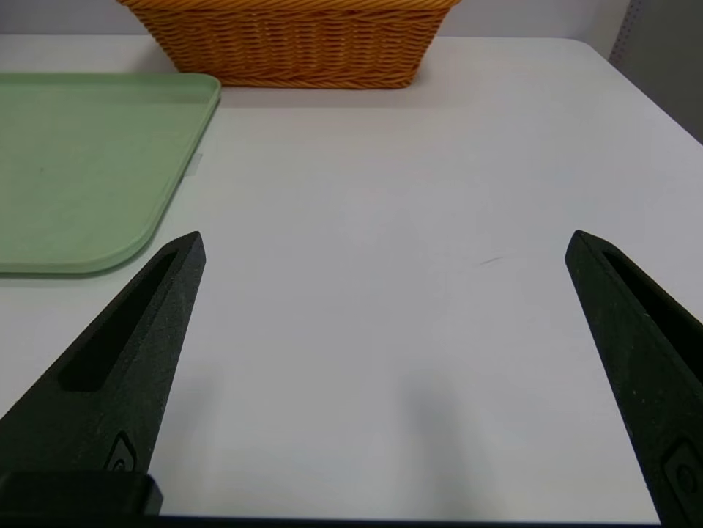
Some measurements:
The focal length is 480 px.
[request] Is distance camera to the spot at (553, 193) smaller than 0.4 m? (yes/no)
[reply] Yes
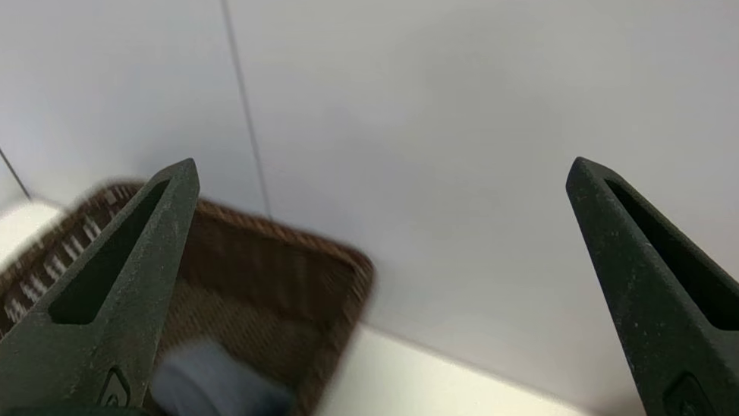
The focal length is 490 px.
[request] Is distance camera to the grey towel near (220, 398) smaller than 0.15 m? (yes/no)
[reply] No
